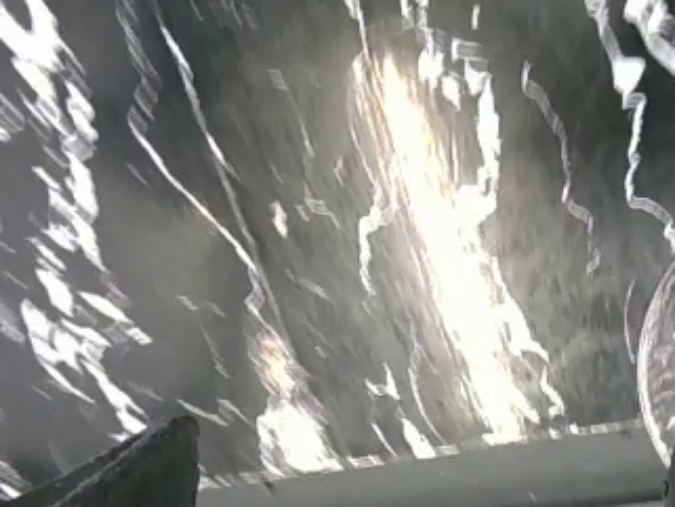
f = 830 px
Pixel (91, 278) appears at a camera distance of 30.9 centimetres.
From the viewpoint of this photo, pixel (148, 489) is 12.6 centimetres away.
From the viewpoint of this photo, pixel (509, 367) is 25.4 centimetres away.
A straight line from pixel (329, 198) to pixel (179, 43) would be 6.5 centimetres long.
